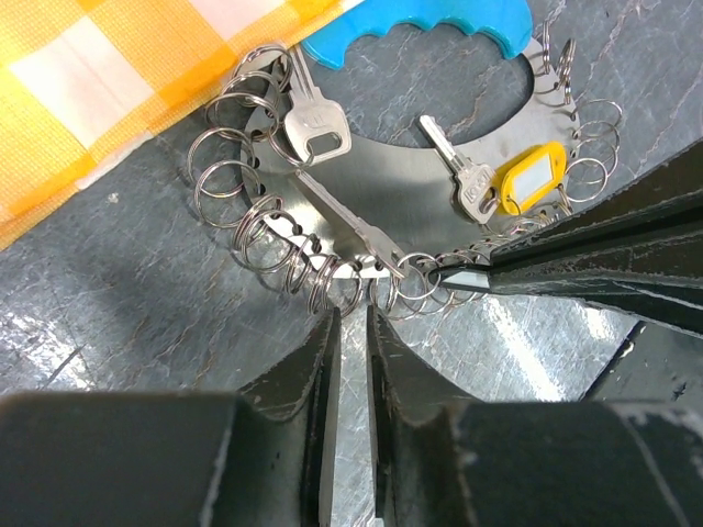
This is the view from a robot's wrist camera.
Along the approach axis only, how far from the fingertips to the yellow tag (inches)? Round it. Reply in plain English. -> Moving straight along its axis, the tool tip reaches the level of the yellow tag after 3 in.
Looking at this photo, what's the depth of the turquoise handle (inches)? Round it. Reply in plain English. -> The camera sees the turquoise handle at a depth of 7 in.
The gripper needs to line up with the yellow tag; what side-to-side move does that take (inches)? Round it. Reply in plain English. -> The TCP must translate sideways to align with the yellow tag, by 3 in to the right.
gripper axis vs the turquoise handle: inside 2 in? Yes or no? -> no
